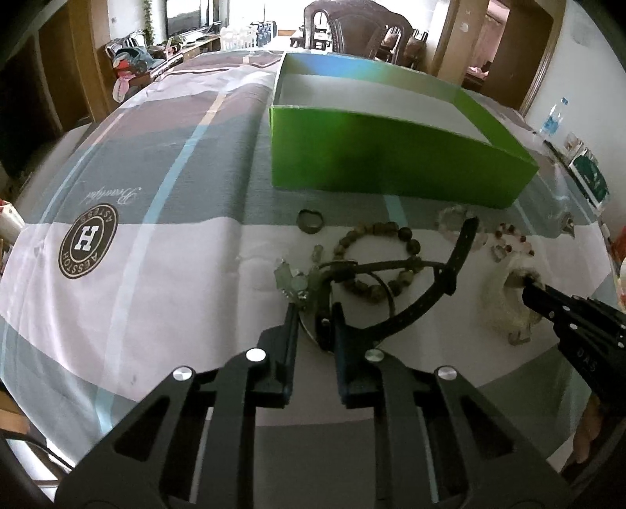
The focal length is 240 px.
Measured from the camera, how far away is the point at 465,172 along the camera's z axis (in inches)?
6.94

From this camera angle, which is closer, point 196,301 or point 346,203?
point 196,301

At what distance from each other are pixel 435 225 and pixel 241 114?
25.6cm

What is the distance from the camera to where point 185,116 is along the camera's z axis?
26.1cm

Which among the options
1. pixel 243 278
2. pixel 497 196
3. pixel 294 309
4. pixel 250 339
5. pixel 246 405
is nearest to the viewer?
pixel 246 405

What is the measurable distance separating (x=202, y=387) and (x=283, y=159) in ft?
0.50

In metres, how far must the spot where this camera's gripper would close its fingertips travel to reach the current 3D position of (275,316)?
0.02

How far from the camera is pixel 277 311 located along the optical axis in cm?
13.9

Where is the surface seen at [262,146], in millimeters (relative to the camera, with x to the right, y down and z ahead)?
(-52, -103, 226)

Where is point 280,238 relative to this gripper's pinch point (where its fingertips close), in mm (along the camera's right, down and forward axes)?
(-22, -42, 37)

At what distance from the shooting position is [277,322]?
0.14m

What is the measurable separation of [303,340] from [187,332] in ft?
0.23

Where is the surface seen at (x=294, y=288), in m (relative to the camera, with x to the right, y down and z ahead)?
(-0.009, 0.020, 0.118)

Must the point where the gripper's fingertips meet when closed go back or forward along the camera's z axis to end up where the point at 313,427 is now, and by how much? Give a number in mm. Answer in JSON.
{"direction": "back", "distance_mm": 28}

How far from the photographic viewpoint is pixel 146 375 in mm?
104

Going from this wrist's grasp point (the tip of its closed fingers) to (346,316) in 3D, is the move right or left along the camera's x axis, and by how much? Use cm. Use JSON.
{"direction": "right", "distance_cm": 2.0}

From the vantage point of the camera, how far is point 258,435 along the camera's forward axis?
97 mm

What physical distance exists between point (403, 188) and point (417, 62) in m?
2.66

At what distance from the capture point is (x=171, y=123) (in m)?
0.25

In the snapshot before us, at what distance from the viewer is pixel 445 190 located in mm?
197

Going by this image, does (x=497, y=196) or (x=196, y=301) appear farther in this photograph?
(x=497, y=196)

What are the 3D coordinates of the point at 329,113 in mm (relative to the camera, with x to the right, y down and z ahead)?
(10, -85, 136)

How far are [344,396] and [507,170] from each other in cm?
24.2

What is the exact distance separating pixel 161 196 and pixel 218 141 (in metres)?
0.09

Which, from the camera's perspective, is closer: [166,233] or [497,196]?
[166,233]

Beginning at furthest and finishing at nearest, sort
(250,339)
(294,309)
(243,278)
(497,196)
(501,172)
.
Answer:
1. (497,196)
2. (501,172)
3. (243,278)
4. (250,339)
5. (294,309)

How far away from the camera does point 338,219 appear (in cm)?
18.2
